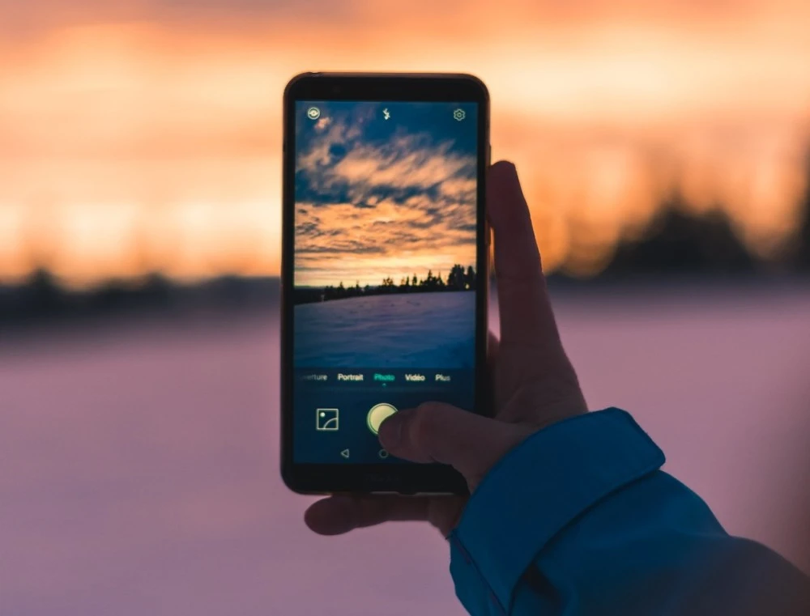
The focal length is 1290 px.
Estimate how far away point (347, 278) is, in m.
0.473
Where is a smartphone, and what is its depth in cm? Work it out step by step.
Location: (381, 270)
Endpoints: (361, 490), (397, 76)
Size in the image = sqrt((397 - 361)^2 + (490 - 76)^2) = 416 px
Physical size: about 15.3 cm
Distance = focal length * physical size / size in the image = 1290 * 15.3 / 416 = 47.4 cm
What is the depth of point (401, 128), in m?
0.476
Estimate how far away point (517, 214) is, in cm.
45.7
